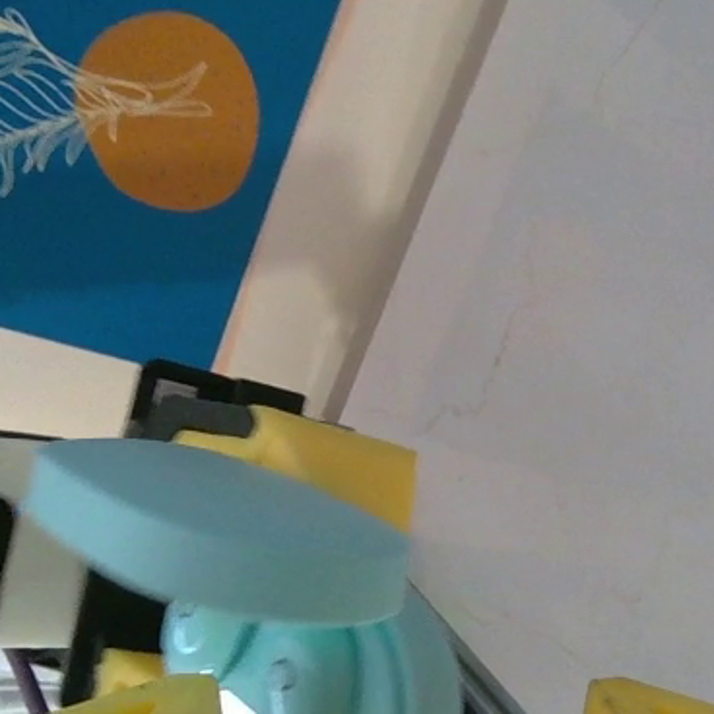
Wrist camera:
How far apart sideways are the gripper tips and the blue disc at (212, 530), and in what direction? Use cm. Digits only. Positive means right.
-2.1
Tell me whether the blue disc at (212, 530) is above or below the gripper axis in the wrist view, and how far. Use cm. Digits only. Count down as positive.
-2.6
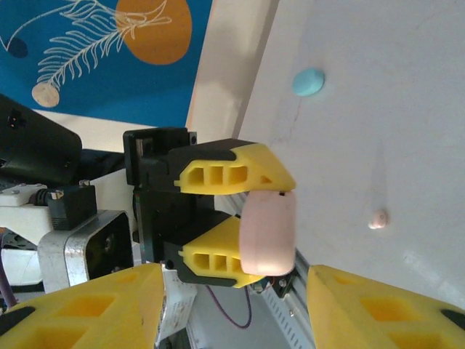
How far apart sideways are the gripper tips and the pink case at (267, 233), and in what direction? Use cm. Digits only. Positive means right.
+1.5
